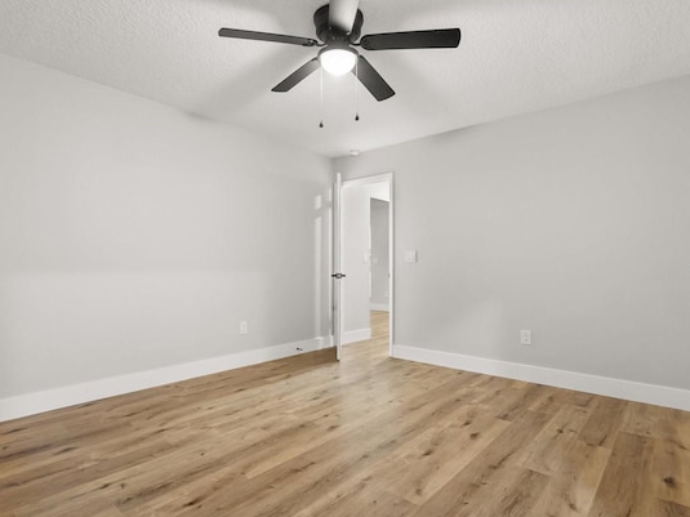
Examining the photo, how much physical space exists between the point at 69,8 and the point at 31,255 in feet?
5.29

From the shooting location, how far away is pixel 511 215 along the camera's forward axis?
146 inches

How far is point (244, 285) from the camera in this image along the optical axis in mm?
3990

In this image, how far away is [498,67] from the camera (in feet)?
9.10

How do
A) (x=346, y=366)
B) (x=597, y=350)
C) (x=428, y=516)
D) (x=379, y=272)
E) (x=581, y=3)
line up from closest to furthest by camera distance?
(x=428, y=516), (x=581, y=3), (x=597, y=350), (x=346, y=366), (x=379, y=272)

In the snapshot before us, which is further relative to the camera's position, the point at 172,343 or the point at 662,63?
the point at 172,343

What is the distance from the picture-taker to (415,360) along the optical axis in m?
4.28

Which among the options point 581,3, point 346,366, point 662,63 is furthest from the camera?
point 346,366

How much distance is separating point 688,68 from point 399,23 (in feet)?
7.07

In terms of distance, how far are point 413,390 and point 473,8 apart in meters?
2.71

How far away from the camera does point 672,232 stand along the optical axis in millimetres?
2971

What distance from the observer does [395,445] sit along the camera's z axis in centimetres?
223

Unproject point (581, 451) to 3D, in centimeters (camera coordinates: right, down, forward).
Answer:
(132, 108, 221)

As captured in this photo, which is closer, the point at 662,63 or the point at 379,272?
the point at 662,63

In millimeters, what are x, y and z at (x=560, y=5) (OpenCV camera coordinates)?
(1152, -1358, 2150)

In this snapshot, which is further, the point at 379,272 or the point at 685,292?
the point at 379,272

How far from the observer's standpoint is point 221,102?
3.34m

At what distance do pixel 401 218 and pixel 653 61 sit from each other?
242cm

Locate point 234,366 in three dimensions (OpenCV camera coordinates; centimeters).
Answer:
(-112, 109, 382)

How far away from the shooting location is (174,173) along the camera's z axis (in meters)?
3.45

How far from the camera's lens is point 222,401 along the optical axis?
2.90 metres

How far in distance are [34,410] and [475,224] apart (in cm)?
398

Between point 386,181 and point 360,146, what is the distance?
51cm
